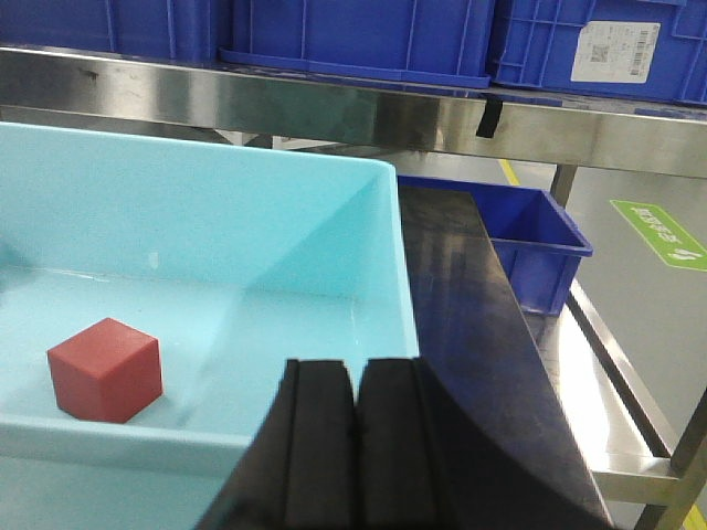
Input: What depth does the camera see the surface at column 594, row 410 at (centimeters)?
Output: about 90.0 centimeters
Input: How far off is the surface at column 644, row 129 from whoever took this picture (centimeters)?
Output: about 54.6 centimeters
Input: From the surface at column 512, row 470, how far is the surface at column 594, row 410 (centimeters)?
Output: about 93.3 centimeters
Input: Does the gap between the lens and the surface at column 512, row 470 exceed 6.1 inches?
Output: no
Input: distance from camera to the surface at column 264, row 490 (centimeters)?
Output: about 7.5 centimeters
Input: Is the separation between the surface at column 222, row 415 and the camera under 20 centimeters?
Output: no
